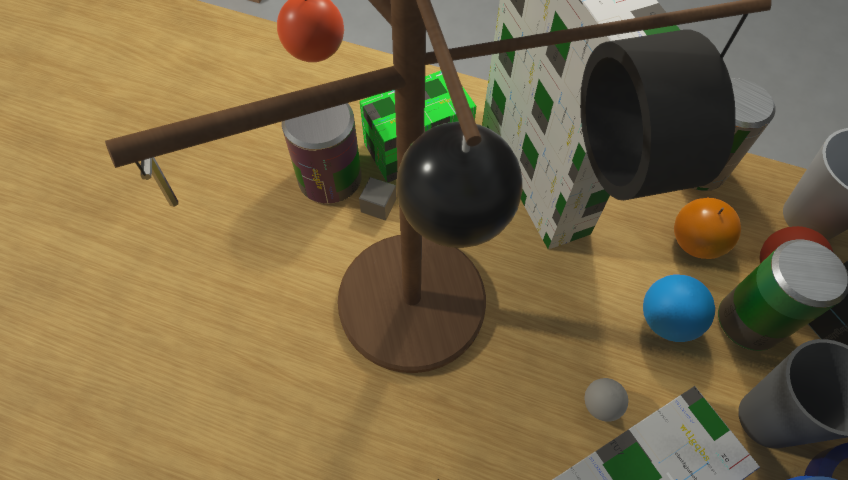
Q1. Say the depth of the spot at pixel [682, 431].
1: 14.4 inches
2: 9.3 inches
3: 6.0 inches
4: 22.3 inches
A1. 4

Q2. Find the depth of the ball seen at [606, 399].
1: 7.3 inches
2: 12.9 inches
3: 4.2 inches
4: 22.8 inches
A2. 4

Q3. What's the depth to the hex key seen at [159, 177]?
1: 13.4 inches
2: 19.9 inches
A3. 1

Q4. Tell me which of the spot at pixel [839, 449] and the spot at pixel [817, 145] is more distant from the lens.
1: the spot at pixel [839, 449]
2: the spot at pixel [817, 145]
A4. 2

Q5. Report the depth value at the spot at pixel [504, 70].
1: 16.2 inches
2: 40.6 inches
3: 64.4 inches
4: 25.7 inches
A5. 4

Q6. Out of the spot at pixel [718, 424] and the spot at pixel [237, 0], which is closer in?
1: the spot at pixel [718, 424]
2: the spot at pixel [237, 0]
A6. 1

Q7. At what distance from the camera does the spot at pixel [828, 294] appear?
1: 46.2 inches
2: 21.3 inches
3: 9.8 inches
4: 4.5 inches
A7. 2

